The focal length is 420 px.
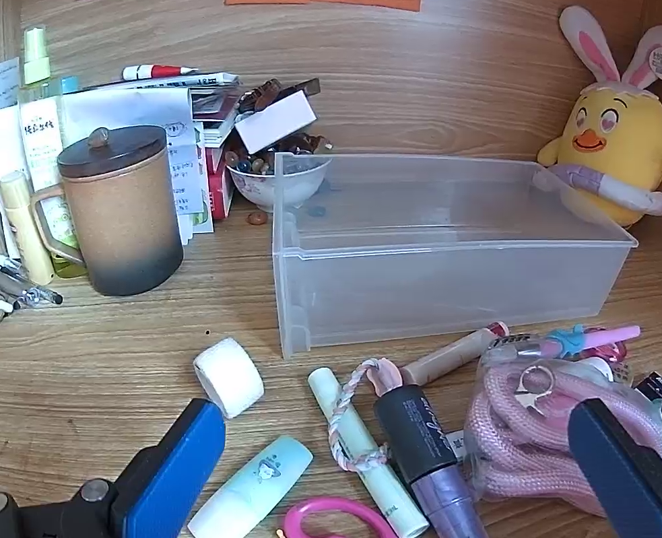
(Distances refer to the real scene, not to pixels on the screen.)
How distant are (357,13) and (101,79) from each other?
294mm

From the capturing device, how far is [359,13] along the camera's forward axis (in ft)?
1.267

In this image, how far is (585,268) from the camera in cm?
25.3

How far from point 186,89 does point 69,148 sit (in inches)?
4.07

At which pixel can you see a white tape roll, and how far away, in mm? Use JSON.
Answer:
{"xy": [229, 379], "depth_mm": 202}

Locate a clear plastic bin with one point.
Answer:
(438,248)

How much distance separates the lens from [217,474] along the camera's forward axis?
0.188m

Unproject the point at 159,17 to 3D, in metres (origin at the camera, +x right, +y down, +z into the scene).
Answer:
(-0.195, -0.268, 0.360)

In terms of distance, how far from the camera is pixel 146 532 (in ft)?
0.215

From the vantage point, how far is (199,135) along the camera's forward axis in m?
0.337

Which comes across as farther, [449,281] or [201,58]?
[201,58]

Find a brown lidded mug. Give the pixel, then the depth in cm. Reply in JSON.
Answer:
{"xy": [121, 211], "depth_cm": 26.6}

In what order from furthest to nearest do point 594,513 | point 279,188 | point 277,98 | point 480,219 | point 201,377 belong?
1. point 480,219
2. point 277,98
3. point 279,188
4. point 201,377
5. point 594,513

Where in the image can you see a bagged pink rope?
(532, 429)

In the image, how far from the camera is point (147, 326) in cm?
27.9

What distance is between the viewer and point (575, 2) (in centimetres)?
37.3

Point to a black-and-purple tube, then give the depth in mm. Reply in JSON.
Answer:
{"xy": [431, 456], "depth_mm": 162}

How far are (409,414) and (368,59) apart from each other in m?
0.382

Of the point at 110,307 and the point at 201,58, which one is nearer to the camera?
the point at 110,307

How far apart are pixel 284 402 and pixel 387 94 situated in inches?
14.07

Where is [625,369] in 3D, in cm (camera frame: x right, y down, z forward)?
(19.8, 6.8, 22.4)

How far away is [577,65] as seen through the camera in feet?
1.387

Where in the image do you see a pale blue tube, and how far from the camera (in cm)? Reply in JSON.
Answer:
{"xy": [252, 493], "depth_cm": 16.6}
